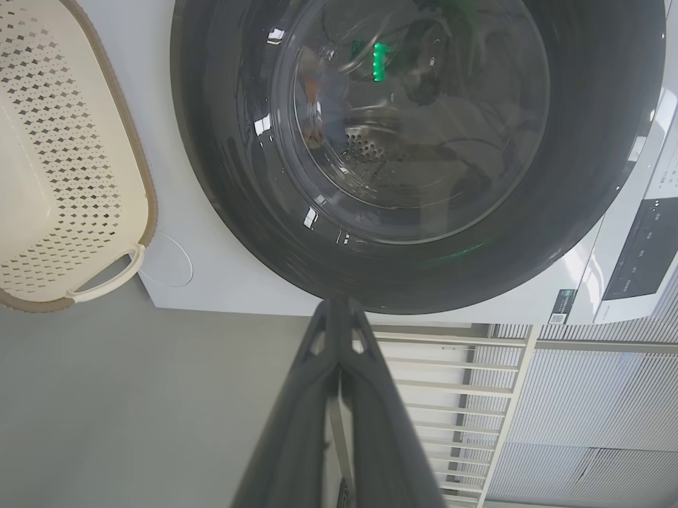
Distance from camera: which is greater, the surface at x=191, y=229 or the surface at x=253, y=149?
The surface at x=191, y=229
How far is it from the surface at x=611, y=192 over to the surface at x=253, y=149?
0.361 metres
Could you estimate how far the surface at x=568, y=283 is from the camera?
0.429 metres
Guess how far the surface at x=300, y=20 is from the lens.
0.345 metres
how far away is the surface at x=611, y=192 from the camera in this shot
0.314 metres
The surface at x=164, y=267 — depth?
0.541 metres
